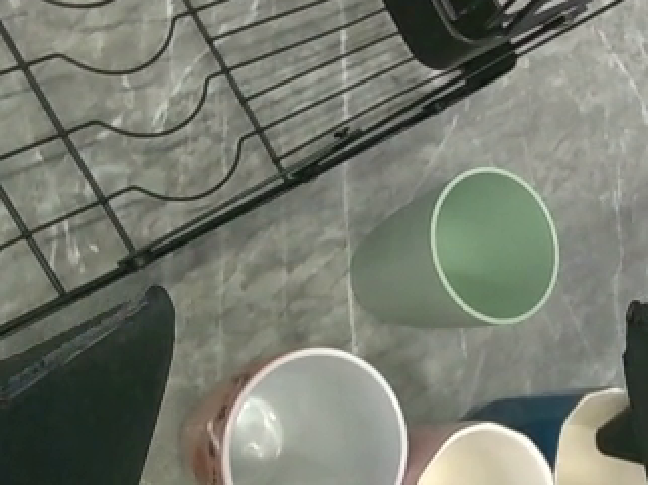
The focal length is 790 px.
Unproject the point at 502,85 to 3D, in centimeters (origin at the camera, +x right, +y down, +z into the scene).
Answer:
(12.5, -11.0, 53.8)

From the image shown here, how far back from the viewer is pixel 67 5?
39.9 centimetres

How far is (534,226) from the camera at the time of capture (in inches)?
15.69

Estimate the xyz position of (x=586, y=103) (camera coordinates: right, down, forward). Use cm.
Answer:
(19.9, -10.5, 57.4)

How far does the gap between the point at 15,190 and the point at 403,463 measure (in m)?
0.211

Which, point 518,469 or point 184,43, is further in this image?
point 184,43

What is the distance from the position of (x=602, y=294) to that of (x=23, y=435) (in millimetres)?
504

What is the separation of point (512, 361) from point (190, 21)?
11.09 inches

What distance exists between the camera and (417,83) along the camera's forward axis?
1.644 feet

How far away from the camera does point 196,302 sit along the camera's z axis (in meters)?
0.415

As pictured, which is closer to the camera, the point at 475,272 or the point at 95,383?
the point at 95,383

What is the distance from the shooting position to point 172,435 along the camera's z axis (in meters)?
0.398

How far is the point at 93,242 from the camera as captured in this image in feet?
1.272

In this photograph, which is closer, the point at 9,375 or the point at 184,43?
the point at 9,375

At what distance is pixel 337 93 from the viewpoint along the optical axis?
0.469m

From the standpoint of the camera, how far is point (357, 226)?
1.527 feet

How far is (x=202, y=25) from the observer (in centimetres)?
43.1

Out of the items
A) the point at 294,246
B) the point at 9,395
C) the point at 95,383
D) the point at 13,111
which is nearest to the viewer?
the point at 9,395

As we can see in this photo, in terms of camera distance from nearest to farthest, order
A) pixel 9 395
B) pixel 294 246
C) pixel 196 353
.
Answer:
pixel 9 395, pixel 196 353, pixel 294 246

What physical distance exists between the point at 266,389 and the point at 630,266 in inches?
12.20

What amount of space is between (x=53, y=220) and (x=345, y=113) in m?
0.179

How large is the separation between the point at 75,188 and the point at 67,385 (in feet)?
0.951

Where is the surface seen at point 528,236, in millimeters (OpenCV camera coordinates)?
(107, -3, 402)
